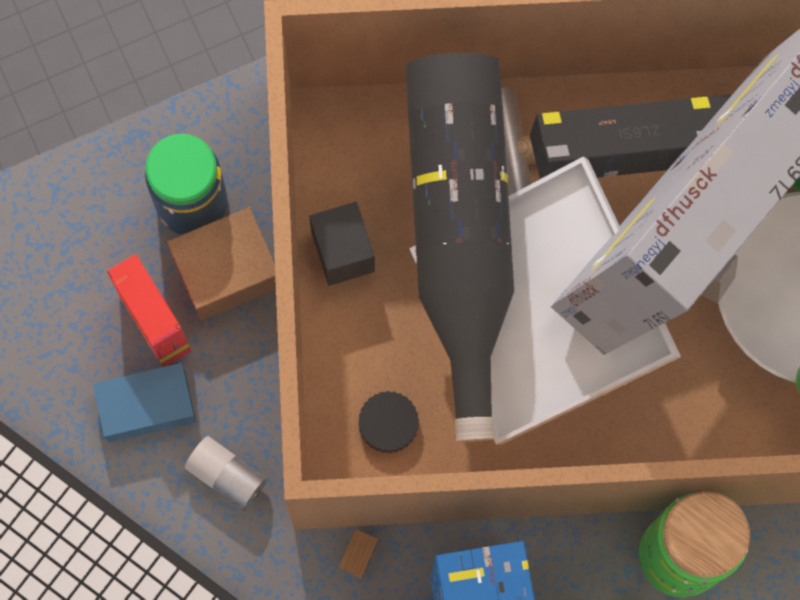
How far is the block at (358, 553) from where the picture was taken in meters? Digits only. 1.63
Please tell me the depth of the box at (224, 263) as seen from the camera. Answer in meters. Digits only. 1.66
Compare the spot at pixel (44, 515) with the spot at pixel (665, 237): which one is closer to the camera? spot at pixel (665, 237)
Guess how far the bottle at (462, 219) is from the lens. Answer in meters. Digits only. 1.53
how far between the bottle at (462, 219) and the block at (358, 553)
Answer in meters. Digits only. 0.30
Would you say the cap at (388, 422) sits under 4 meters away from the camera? yes
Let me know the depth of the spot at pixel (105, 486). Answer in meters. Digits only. 1.65
